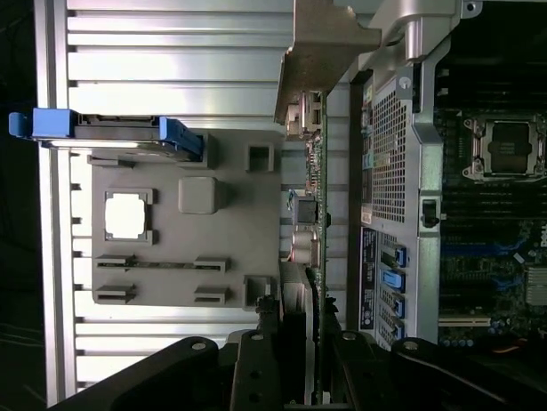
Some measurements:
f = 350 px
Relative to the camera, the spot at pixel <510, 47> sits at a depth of 0.342 m.
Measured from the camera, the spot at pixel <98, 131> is 0.256 m away.
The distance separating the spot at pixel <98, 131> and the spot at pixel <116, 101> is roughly 0.176 m.
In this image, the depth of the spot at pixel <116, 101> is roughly 0.410 m.
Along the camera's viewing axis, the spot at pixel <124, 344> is 0.420 m out.
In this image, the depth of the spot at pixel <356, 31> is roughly 0.099 m.
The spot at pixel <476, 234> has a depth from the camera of 0.394 m.
